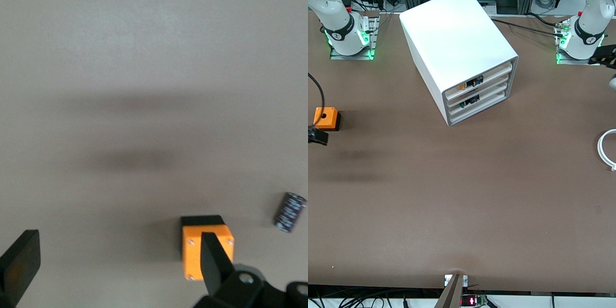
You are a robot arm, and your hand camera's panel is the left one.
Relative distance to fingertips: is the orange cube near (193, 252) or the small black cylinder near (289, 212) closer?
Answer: the orange cube
